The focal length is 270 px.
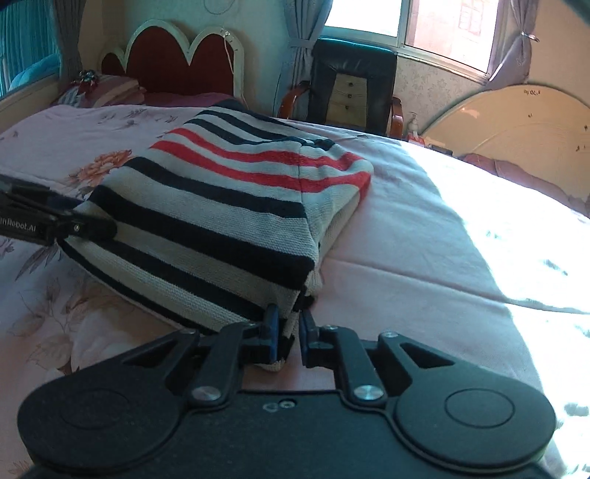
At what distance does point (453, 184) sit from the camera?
334 millimetres

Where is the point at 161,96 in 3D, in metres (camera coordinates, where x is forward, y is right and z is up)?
(1.568, -0.900, 1.093)

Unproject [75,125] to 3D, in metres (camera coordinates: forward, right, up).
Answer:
(0.475, -0.531, 0.312)

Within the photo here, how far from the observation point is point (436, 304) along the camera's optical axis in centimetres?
19.4

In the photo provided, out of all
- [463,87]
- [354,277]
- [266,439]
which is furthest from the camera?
[463,87]

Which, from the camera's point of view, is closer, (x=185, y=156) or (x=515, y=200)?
(x=185, y=156)

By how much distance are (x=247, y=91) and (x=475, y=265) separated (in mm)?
1778

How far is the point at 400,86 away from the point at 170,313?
167.2 centimetres

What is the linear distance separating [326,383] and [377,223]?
16.8 cm

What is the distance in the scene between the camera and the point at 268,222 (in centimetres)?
19.1

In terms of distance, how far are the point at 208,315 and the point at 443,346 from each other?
0.528 feet

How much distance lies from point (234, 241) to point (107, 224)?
0.117 meters

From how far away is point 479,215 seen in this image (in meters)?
0.289

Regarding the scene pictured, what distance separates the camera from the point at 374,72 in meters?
1.190

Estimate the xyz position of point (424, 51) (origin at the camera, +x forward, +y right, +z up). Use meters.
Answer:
(1.105, 0.772, 1.136)

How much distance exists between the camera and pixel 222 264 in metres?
0.164

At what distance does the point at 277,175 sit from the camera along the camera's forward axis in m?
0.238

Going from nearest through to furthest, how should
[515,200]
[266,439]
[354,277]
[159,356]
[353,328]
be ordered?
[266,439] < [159,356] < [353,328] < [354,277] < [515,200]

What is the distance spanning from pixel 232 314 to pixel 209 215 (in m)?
0.086

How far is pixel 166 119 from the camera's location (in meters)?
0.446

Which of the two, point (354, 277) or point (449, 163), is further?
point (449, 163)

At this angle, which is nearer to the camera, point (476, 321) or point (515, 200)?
point (476, 321)

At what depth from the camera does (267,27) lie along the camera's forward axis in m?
1.259
